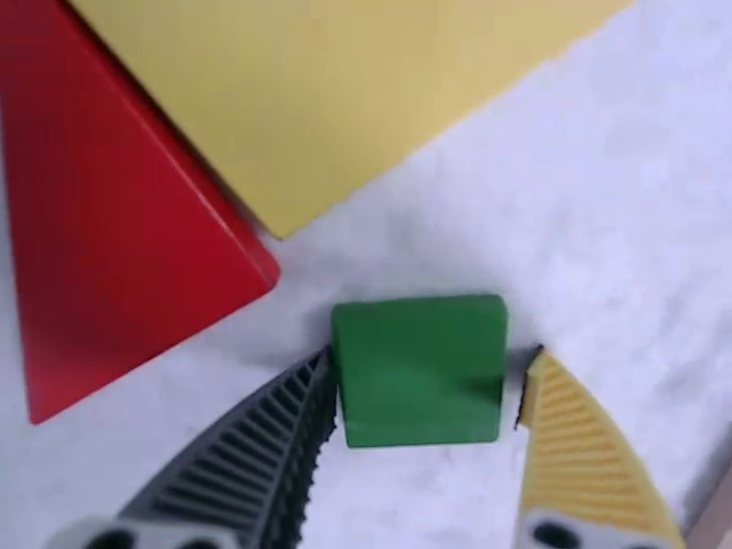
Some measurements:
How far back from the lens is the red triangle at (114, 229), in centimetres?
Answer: 9.4 centimetres
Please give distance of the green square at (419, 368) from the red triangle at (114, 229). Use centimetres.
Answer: 6.5 centimetres
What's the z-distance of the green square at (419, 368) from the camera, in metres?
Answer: 0.109 metres
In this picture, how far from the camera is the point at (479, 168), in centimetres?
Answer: 9.7 centimetres
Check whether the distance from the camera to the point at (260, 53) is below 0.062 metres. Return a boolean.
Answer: false
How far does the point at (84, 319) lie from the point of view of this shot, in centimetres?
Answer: 10.3 centimetres
